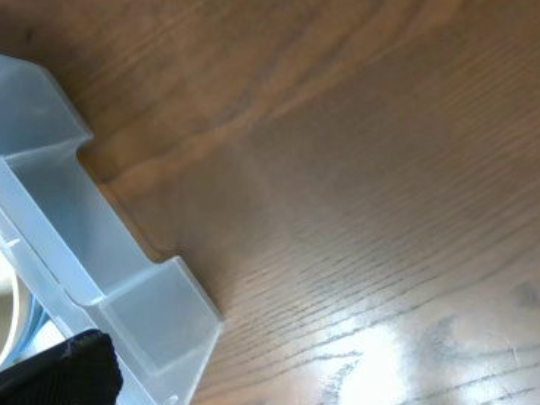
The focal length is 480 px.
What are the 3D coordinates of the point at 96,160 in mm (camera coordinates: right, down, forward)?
(-121, -30, 358)

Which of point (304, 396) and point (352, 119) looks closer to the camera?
point (352, 119)

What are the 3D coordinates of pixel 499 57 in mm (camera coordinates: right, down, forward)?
(143, -90, 279)

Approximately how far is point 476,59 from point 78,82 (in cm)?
26.7

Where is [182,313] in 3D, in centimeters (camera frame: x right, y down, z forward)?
(-5.6, 7.4, 32.7)

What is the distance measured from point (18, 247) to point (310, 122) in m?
0.178

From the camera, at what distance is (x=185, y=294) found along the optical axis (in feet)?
1.123

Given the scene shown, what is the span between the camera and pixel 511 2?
271 mm

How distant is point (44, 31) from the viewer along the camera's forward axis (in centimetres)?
34.5

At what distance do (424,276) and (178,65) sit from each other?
0.723 ft

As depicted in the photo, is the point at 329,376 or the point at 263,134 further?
the point at 329,376

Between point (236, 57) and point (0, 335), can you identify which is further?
point (0, 335)

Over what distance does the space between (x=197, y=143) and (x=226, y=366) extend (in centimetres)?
17.0

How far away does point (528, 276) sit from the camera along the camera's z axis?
11.92 inches

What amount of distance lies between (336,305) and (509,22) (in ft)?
0.721

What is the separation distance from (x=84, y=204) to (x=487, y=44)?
0.285 meters

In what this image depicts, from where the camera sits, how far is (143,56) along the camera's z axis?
333 mm

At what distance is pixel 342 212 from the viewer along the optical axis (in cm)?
32.4

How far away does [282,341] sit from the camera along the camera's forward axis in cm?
35.6

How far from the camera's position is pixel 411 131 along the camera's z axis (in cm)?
30.1

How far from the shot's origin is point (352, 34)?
297 mm
